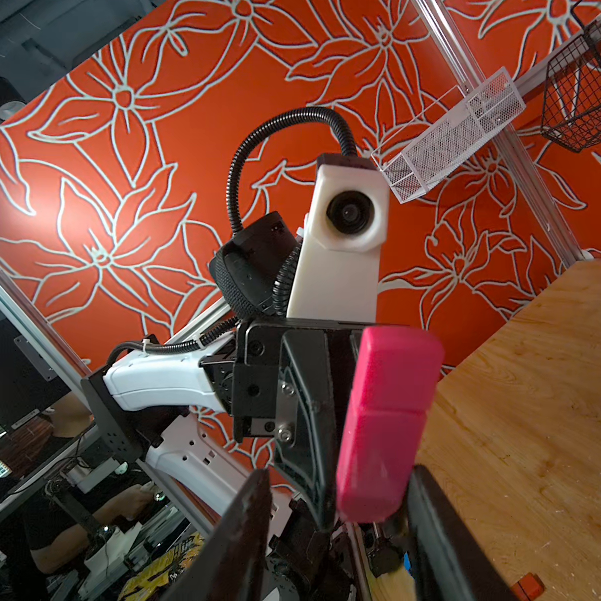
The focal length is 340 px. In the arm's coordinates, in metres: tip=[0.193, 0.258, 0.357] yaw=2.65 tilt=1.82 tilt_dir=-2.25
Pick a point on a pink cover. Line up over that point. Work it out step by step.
Pink cover: at (401, 353)
Spot straight below the gripper: (342, 485)
Offset right in the picture: about 0.035 m
Offset up in the picture: about -0.010 m (measured parallel to the ground, though from here the point appears above the landing spot)
Picture right, in the arm's axes = (cos(yaw), sin(yaw)) = (cos(2.65), sin(2.65)) = (-0.882, 0.472)
Picture up, in the arm's axes = (-sin(yaw), cos(yaw)) = (-0.472, -0.882)
Move = offset right * picture right + offset up * picture up = 0.035 * (-0.882, 0.472) + (-0.010) * (-0.472, -0.882) = (-0.026, 0.025) m
Goal = tip + move = (0.193, 0.258) + (-0.026, 0.025) = (0.167, 0.283) m
Length of the move = sqrt((-0.026)^2 + 0.025^2) = 0.036 m
Lined up to begin with (within 0.02 m)? 0.036 >= 0.02, so no
